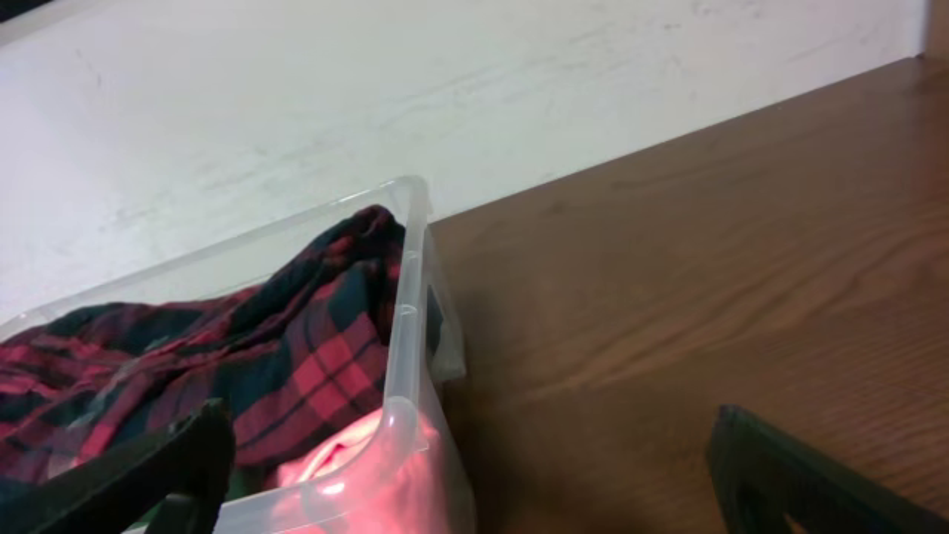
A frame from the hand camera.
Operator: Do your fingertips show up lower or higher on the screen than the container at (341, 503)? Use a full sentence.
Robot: In the photo, the fingertips appear higher than the container at (341, 503).
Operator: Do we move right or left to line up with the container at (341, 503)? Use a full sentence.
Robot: The lateral correction needed for the container at (341, 503) is to the left.
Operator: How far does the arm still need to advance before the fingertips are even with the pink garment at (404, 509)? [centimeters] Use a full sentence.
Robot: The forward offset of the pink garment at (404, 509) from the gripper's fingertips along the gripper's axis is 5.1 centimeters.
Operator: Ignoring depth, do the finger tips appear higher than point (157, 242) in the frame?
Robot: No.
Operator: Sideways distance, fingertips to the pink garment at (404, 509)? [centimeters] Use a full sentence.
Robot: Laterally, the pink garment at (404, 509) lies away from the gripper tips by 2.4 centimeters to the left.
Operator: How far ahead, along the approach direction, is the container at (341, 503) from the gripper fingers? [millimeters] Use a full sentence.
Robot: Looking down the gripper's axis, the fingertips are behind the container at (341, 503) by 34 millimeters.
